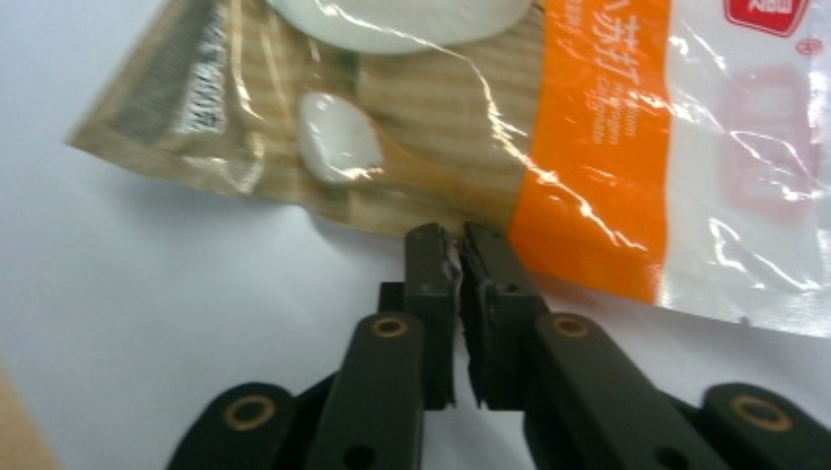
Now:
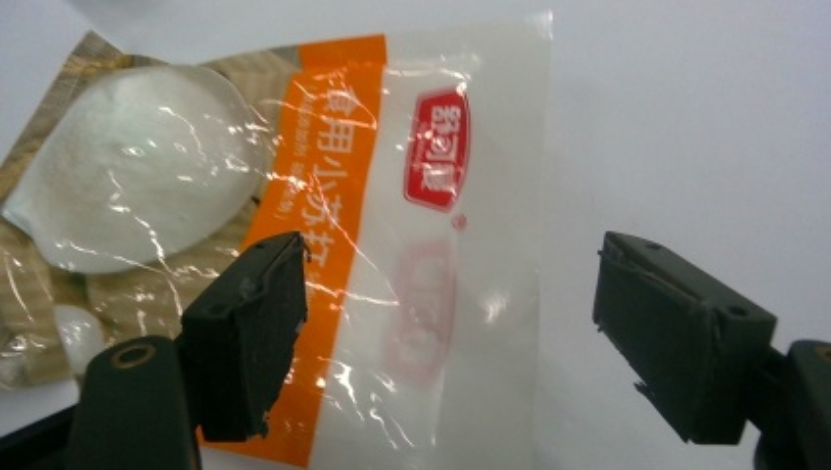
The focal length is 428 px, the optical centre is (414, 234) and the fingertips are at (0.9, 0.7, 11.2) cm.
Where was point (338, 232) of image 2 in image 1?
[640, 55]
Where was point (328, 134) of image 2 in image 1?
out of view
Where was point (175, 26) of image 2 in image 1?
out of view
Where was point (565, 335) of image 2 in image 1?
out of view
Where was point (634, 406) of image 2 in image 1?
out of view
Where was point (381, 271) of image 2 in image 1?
[702, 99]
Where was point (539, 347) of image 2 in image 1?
out of view
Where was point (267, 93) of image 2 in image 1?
out of view
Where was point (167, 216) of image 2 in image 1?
[450, 2]
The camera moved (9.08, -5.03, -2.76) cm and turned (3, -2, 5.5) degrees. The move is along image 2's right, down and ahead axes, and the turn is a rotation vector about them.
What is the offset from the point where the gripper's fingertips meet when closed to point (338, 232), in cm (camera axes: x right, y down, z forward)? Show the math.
In image 1: (640, 55)
Lens distortion: small
Without the rotation = (640, 55) rotated by (-3, 2, -5.5) degrees = (637, 56)
Parallax in x = 637 − 338 = 299 px
Pixels from centre = 637 − 414 = 223 px
Depth = (focal length × move right − pixels from centre × move ahead) ÷ parallax = (428 × 9.08 − 223 × (-2.76)) ÷ 299 = (3886.24 − (-615.48)) ÷ 299 = 4501.72 ÷ 299 = 15.1 cm
Right of the camera = (x − centre x) × depth ÷ focal length = (338 − 414) × 15.1 ÷ 428 = -2.7 cm
Down from the camera = (y − centre y) × depth ÷ focal length = (232 − 234) × 15.1 ÷ 428 = -0.1 cm
Offset = (right, down, depth) − fingertips = (-2.7, -0.1, 15.1) − (0.9, 0.7, 11.2) = (-3.6, -0.8, 3.9) cm
Between the fingers? no
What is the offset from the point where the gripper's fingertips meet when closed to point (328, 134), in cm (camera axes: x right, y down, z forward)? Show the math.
In image 1: out of view, so can't triangulate
Depth by eye ≈ 15.5 cm
Right of the camera = (x − centre x) × depth ÷ focal length = (328 − 414) × 15.5 ÷ 428 = -3.1 cm
Down from the camera = (y − centre y) × depth ÷ focal length = (134 − 234) × 15.5 ÷ 428 = -3.6 cm
Offset = (right, down, depth) − fingertips = (-3.1, -3.6, 15.5) − (0.9, 0.7, 11.2) = (-4.0, -4.3, 4.3) cm
Between the fingers? no
